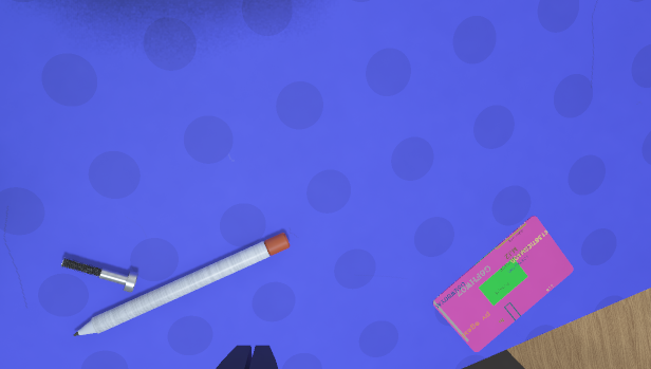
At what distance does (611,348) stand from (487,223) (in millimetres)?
1138

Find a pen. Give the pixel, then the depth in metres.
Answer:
(185, 284), 0.311 metres

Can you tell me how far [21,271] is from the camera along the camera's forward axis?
0.297m

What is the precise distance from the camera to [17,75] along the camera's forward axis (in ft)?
0.889

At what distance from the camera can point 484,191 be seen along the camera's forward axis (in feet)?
1.148

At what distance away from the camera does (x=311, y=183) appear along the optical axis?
1.057 feet

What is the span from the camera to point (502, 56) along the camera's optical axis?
328mm

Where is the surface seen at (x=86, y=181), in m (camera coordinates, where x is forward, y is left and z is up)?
(0.292, 0.126, 0.002)

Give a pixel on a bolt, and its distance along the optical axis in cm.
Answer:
[104,274], 30.0 cm

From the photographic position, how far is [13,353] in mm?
308

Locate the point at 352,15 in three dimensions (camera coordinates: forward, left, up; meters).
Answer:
(0.302, -0.014, 0.090)

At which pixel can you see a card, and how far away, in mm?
(503, 284), 371 mm

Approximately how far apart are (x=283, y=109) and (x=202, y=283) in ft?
0.352

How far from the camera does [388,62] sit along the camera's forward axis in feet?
1.028

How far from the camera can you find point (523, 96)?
1.110ft
